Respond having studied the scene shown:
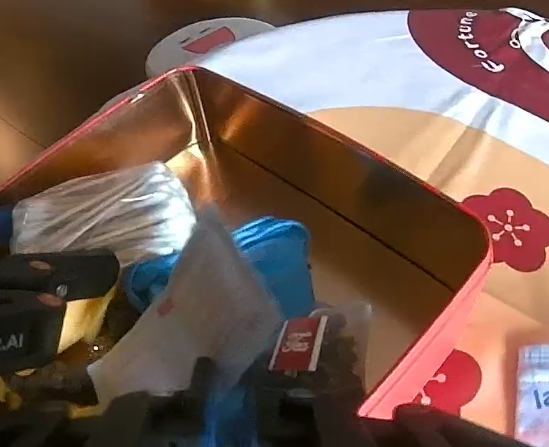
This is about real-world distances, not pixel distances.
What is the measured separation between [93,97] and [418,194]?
1.253 m

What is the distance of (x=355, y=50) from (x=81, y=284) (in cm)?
28.2

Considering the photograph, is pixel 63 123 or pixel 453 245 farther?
pixel 63 123

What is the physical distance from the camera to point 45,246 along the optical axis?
0.188 m

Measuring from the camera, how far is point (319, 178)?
246 mm

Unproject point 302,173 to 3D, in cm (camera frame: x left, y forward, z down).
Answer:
(-1.4, 25.5, -2.4)

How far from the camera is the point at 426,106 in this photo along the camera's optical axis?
0.319 m

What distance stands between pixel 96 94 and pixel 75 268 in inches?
49.14

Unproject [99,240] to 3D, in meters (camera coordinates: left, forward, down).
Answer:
(0.067, 0.194, 0.006)

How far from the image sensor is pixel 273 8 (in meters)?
1.447

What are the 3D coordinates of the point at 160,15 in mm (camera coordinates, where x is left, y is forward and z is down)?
(345, 1518, -657)

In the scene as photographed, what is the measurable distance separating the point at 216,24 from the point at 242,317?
99.9 centimetres

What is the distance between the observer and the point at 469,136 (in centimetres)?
29.9

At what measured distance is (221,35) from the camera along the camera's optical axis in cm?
99.0

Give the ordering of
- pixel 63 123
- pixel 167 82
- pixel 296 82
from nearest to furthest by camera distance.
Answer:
pixel 167 82 < pixel 296 82 < pixel 63 123

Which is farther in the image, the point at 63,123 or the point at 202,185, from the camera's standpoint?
the point at 63,123

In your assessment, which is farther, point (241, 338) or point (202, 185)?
point (202, 185)

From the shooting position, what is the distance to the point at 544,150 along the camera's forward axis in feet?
0.939

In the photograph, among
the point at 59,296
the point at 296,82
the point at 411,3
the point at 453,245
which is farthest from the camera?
the point at 411,3

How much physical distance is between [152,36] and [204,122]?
1.288 meters

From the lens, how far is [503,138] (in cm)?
29.6

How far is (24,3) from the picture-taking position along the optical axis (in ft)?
5.866

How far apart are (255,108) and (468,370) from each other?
153 millimetres
